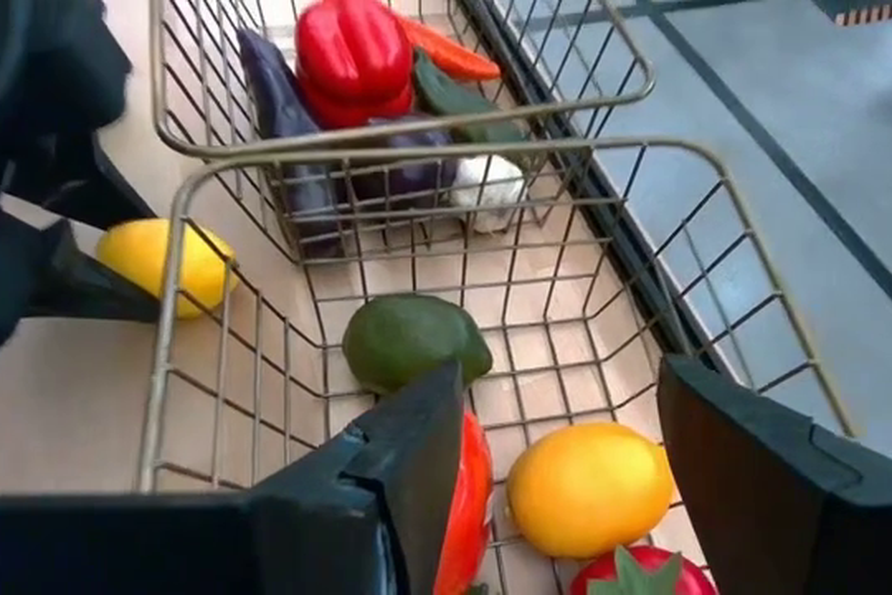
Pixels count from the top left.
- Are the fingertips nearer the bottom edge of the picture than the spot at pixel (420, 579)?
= no
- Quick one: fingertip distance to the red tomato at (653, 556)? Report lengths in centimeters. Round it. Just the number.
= 15
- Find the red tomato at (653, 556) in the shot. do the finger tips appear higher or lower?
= higher
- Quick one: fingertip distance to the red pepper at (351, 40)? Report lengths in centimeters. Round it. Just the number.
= 31
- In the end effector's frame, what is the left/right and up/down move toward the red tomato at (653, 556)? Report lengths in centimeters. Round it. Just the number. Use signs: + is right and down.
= 5, 12
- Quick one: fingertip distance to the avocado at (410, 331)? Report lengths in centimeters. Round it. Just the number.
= 16
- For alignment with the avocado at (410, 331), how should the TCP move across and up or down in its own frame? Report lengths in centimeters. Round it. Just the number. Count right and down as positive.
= -6, 5
